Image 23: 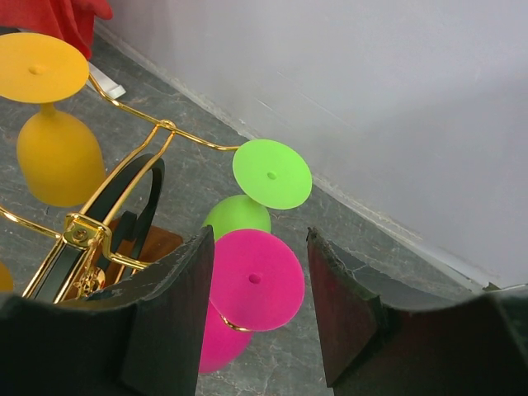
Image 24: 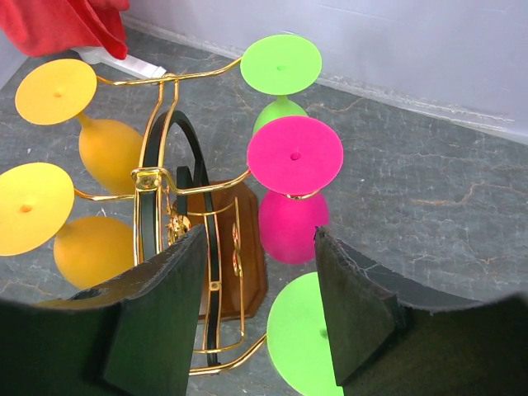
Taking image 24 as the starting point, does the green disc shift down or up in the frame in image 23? Down
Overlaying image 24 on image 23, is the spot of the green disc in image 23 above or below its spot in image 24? Below
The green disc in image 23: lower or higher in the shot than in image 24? Lower
